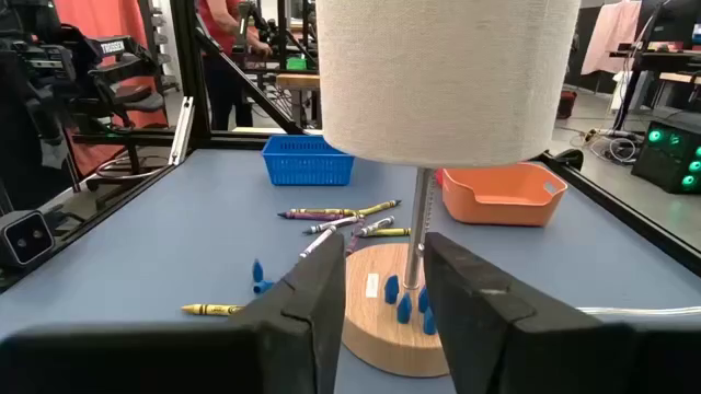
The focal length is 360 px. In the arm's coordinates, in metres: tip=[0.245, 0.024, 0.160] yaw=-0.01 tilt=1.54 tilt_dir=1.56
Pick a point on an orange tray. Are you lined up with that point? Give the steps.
Orange tray: pixel (495, 201)
Spot straight below the gripper: below the image
Offset right in the image ≈ 0.184 m
Offset up in the image ≈ 0.334 m
Image right, in the arm's axes = (cos(yaw), sin(yaw)) = (cos(-0.01), sin(-0.01)) = (1.000, -0.010)
Image up, in the arm's axes = (-sin(yaw), cos(yaw)) = (0.010, 1.000)
Move = offset right · image right + offset up · image up = 0.184 · (1.000, -0.010) + 0.334 · (0.010, 1.000) = (0.187, 0.332) m
Goal = tip + move = (0.245, 0.024) + (0.187, 0.332) = (0.432, 0.356) m
Distance to move = √(0.187² + 0.332²) = 0.381 m
Lined up (within 0.02 m)? 0.381 ≥ 0.02, so no
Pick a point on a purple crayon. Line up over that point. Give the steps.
Purple crayon: pixel (302, 217)
Spot straight below the gripper: below the image
Offset right in the image ≈ -0.066 m
Offset up in the image ≈ 0.344 m
Image right, in the arm's axes = (cos(yaw), sin(yaw)) = (cos(-0.01), sin(-0.01)) = (1.000, -0.010)
Image up, in the arm's axes = (-sin(yaw), cos(yaw)) = (0.010, 1.000)
Move = offset right · image right + offset up · image up = -0.066 · (1.000, -0.010) + 0.344 · (0.010, 1.000) = (-0.063, 0.345) m
Goal = tip + move = (0.245, 0.024) + (-0.063, 0.345) = (0.182, 0.369) m
Distance to move = √((-0.063)² + 0.345²) = 0.351 m
Lined up before moving (within 0.02 m)? 0.351 ≥ 0.02, so no
